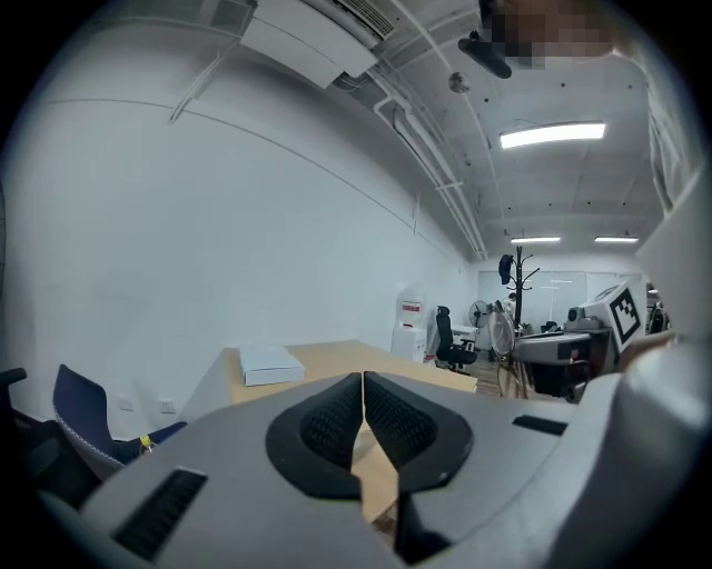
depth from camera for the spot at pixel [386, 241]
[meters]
1.807 m
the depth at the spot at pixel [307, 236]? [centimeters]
117.0 cm
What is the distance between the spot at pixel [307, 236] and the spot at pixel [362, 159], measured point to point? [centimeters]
112.6 cm
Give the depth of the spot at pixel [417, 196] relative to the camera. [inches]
91.9 in
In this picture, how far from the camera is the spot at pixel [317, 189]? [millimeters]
1207 mm
